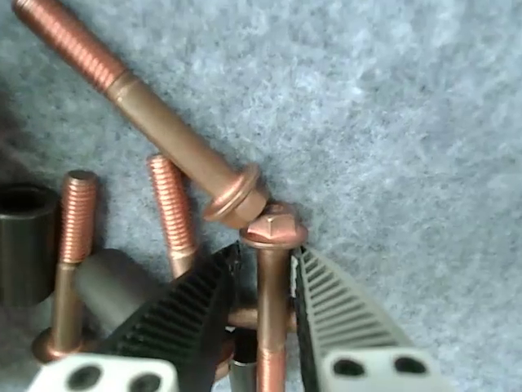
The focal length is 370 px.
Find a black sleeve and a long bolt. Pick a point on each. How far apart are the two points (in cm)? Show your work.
Black sleeve: at (24, 242), depth ≈ 10.1 cm
Long bolt: at (156, 114), depth ≈ 9.3 cm
Gap in the image plane ≈ 5.0 cm
Depth gap = 10.1 - 9.3 = 0.8 cm
Straight-line distance = √(gap in the image plane² + depth gap²) = √(5.0² + 0.8²) = 5.1 cm
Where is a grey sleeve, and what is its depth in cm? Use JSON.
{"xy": [114, 287], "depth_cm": 10.8}
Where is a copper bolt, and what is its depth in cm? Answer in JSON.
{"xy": [273, 287], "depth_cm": 11.1}
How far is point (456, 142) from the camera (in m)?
0.108
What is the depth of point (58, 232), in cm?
10.8
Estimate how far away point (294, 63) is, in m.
0.095
